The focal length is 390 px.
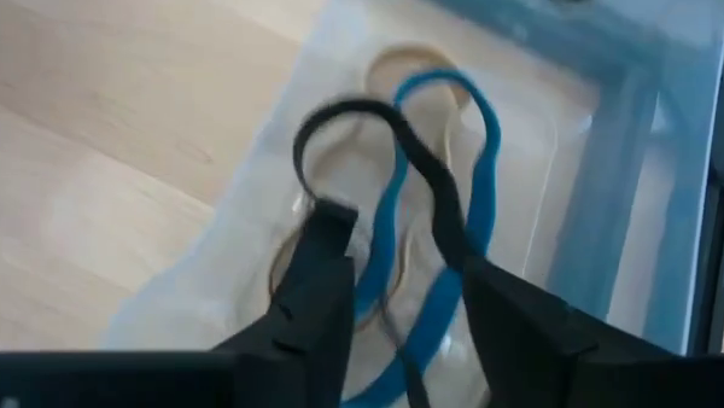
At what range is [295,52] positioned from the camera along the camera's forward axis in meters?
0.200

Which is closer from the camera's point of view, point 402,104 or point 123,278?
point 123,278

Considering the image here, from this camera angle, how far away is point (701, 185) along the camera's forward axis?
0.615 ft

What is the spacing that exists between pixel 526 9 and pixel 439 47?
0.161 ft

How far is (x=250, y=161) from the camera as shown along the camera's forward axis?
7.17 inches

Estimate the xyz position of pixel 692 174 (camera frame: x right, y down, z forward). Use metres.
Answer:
(0.167, -0.015, 0.192)

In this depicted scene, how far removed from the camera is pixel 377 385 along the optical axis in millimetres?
161

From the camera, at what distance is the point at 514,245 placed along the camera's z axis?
18.8 centimetres

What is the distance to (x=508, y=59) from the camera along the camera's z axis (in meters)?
0.215

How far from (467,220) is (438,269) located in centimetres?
2.9

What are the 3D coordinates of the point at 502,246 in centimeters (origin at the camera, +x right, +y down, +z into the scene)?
(6.8, 2.1, 18.7)

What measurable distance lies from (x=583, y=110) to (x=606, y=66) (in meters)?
0.027

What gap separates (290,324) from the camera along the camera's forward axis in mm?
67

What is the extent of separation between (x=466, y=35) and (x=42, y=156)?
0.215 metres

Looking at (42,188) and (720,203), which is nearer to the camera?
(42,188)

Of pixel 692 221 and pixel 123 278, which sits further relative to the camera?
pixel 692 221

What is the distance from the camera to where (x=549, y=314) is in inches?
2.75

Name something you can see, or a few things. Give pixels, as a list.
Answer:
- blue rubber band (466, 167)
- black rubber band (421, 156)
